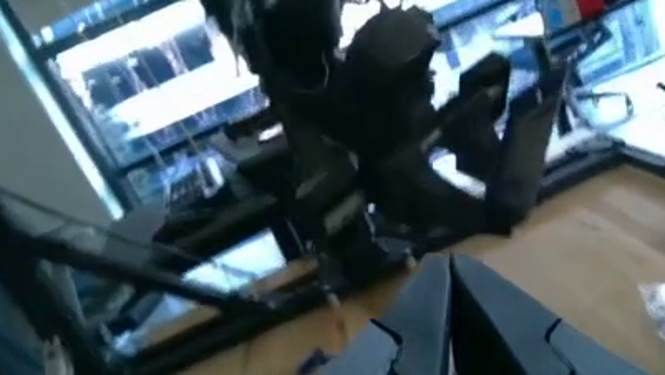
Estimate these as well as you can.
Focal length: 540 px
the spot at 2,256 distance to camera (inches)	25
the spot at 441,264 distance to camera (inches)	4
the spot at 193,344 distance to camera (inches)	28
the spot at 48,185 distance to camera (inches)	134
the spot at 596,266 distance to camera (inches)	19
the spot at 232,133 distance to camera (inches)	52
